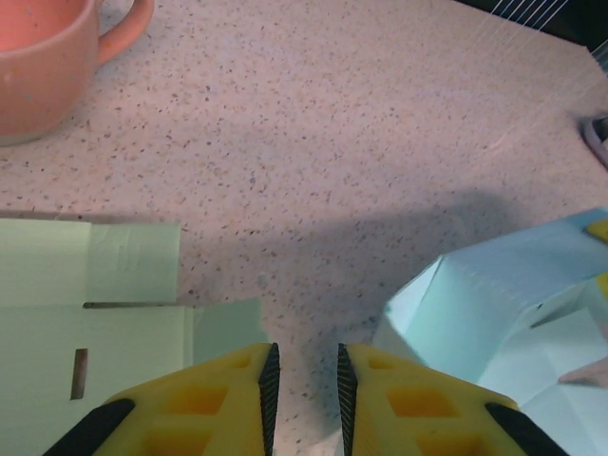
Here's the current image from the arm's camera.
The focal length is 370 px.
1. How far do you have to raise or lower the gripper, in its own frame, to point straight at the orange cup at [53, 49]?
2.7 inches up
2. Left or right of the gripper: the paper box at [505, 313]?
right
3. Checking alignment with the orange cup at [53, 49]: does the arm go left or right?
left
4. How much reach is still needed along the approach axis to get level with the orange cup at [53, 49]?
3.9 inches
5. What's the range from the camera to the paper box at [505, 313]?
5.1 inches
